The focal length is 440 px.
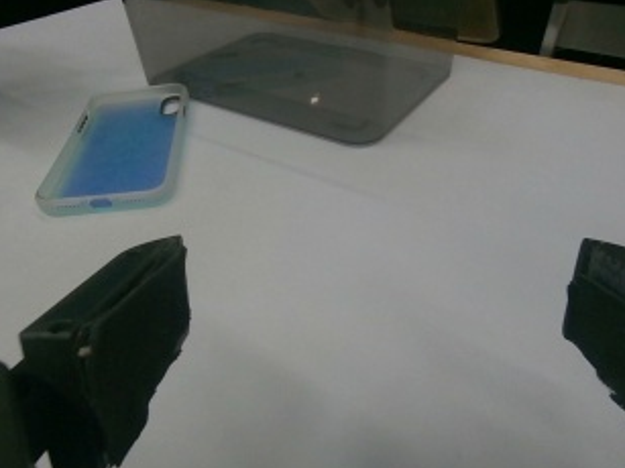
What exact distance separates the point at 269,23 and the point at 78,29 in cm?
36.9

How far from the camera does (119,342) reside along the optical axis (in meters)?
0.07

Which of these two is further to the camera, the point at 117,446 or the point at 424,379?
the point at 424,379

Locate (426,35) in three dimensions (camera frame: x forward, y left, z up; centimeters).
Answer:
(30.6, -8.0, 13.9)

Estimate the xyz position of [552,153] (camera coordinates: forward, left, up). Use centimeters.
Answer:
(28.0, -15.6, 5.2)

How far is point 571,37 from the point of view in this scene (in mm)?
1491

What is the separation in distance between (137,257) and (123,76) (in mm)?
385

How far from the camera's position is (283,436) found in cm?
15.4

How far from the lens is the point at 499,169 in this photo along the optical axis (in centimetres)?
26.9

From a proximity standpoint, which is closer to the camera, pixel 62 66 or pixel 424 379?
pixel 424 379

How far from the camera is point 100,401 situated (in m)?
0.06

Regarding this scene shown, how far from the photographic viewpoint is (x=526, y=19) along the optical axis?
5.017 feet

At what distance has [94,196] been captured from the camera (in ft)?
0.84

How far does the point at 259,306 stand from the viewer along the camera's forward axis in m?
0.20

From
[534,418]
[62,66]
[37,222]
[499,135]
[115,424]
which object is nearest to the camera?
[115,424]

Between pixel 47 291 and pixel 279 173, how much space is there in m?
0.14

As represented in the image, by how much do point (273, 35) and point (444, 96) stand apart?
0.15 m

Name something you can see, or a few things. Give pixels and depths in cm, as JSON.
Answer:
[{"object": "case", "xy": [119, 145], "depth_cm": 30.8}]
